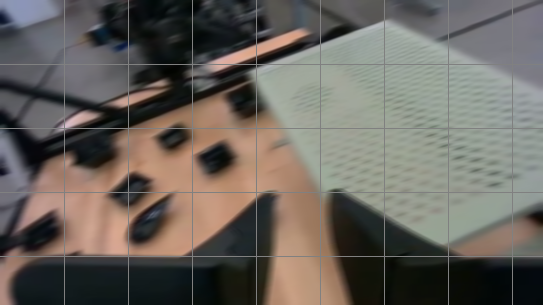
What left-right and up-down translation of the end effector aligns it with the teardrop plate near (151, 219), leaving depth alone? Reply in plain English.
Shift 0.199m to the left and 0.188m down.
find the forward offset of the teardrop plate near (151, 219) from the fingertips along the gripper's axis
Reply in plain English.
0.263m along the approach axis.
